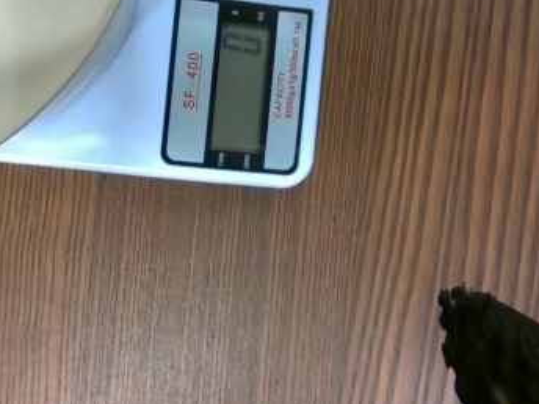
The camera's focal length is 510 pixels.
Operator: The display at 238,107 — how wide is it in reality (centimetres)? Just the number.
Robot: 2.1
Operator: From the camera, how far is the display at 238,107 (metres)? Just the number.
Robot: 0.204
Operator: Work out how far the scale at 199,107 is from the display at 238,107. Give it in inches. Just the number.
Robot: 0.6
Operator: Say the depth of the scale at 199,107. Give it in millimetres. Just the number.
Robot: 203
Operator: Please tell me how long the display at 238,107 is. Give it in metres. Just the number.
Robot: 0.051
